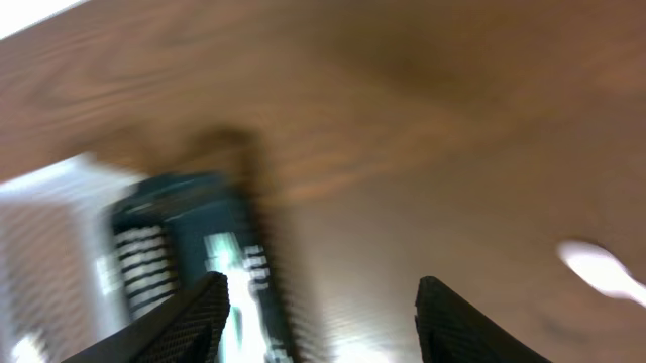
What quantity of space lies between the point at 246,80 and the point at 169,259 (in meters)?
0.221

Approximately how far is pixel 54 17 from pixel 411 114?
484 millimetres

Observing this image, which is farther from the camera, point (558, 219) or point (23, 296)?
point (23, 296)

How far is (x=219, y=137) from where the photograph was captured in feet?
1.251

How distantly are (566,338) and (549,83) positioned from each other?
24.6cm

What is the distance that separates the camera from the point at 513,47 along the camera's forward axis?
0.332 meters

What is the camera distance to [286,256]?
0.356m

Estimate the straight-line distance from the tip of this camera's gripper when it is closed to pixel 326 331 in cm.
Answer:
27.7

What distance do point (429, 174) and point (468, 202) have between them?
0.047 meters

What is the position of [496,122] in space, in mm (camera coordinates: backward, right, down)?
(-329, 178, -58)

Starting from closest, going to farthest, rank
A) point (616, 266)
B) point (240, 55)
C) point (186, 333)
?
point (186, 333)
point (616, 266)
point (240, 55)

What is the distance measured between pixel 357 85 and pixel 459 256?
207mm

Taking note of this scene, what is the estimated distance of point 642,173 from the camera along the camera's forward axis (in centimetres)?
30.3

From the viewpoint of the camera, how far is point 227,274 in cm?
36.2

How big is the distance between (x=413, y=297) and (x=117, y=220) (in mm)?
298

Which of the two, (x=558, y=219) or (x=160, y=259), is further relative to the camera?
(x=160, y=259)

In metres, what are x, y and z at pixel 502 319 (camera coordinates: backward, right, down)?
(-0.315, 0.176, 0.135)

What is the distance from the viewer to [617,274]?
0.300 metres

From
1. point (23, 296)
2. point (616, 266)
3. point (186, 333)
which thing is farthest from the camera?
point (23, 296)

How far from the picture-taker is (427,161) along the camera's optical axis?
33.8cm

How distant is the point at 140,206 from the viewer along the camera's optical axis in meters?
0.312

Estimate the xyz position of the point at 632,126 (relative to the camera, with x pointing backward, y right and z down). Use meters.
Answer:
(-0.307, 0.296, -0.051)

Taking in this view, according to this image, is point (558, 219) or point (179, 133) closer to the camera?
point (558, 219)

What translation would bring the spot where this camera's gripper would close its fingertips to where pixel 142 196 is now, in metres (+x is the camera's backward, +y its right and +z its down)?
(-0.201, -0.161, -0.020)

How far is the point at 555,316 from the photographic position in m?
0.307

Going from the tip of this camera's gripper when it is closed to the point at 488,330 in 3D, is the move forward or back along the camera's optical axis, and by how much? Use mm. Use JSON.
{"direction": "back", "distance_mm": 30}

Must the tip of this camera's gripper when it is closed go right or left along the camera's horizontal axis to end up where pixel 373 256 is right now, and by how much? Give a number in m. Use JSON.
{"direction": "right", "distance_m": 0.056}
